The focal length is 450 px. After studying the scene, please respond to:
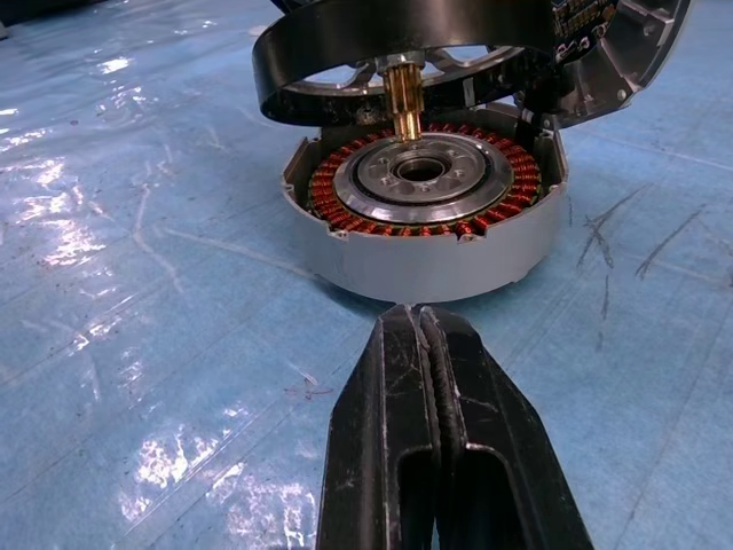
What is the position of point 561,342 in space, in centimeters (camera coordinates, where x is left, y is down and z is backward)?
(-5.7, 1.8, -13.0)

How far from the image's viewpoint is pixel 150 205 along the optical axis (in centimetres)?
21.6

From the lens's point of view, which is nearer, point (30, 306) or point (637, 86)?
point (637, 86)

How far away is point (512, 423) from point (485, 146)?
119 mm

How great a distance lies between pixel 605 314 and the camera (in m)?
0.135

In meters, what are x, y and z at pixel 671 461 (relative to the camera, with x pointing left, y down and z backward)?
(-0.070, 0.041, -0.102)

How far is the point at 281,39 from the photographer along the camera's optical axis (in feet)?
0.361

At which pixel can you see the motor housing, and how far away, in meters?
(431,218), 0.136 meters

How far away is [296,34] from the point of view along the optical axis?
107 millimetres

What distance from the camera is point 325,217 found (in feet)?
0.480

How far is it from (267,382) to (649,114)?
223mm

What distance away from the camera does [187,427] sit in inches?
4.89

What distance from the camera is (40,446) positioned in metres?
0.125

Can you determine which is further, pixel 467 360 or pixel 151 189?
pixel 151 189

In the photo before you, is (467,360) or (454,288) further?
(454,288)

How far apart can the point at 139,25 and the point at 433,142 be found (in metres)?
0.552

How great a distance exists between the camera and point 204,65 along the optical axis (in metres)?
0.383

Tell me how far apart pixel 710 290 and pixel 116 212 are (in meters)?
0.241
